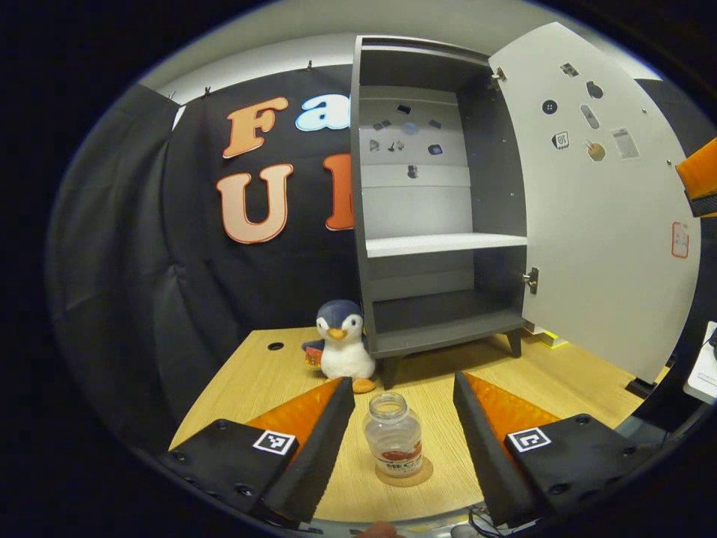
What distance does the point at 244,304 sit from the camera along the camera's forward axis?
0.87 meters

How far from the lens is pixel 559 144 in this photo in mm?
248

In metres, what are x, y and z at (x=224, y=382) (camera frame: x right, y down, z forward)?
(-0.372, 0.330, 0.495)

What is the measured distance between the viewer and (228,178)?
30.58 inches

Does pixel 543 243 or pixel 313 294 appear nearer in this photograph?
pixel 543 243

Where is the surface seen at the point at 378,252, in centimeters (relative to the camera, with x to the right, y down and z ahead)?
(3.1, -2.9, 38.1)

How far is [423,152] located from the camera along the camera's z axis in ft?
2.07

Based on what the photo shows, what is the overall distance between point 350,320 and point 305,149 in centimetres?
71.9

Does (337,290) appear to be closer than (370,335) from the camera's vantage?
No

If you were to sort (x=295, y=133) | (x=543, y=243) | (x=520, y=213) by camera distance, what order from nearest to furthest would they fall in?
(x=543, y=243)
(x=520, y=213)
(x=295, y=133)

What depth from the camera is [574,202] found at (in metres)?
0.25

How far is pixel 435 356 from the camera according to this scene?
548 mm

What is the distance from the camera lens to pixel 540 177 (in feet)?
1.07

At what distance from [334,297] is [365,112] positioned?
0.73 m

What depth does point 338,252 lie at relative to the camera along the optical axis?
83.0 centimetres

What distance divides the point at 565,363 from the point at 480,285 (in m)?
0.35

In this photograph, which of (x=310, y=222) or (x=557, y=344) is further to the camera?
(x=310, y=222)

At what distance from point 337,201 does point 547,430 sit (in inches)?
32.98

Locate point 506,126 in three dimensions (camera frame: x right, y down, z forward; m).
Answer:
(0.335, -0.399, 0.395)

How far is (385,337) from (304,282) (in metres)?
0.48

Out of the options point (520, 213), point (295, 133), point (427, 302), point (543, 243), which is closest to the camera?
point (543, 243)

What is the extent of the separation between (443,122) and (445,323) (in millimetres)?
702

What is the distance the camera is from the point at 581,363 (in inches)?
13.11
